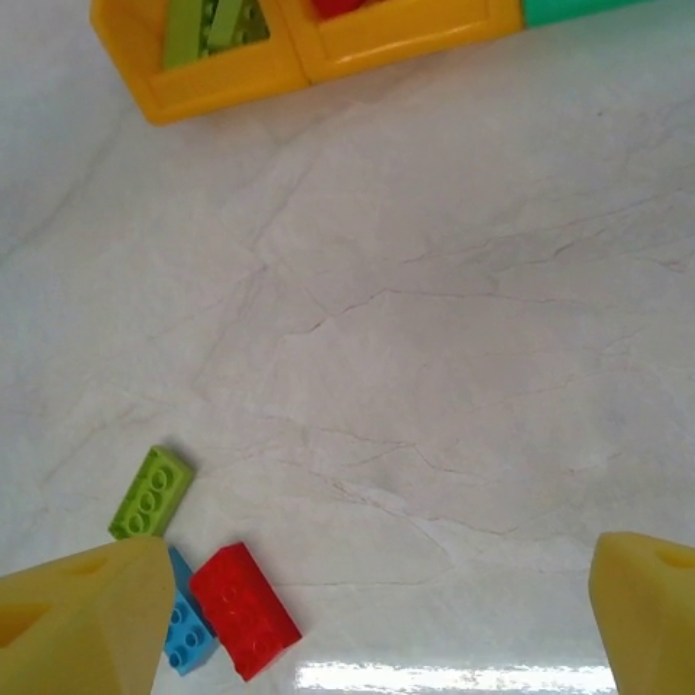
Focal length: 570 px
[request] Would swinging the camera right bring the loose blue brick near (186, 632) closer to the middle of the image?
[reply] no
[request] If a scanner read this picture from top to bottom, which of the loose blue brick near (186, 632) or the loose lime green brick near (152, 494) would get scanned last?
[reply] the loose blue brick
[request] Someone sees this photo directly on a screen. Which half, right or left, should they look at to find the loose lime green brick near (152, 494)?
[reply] left
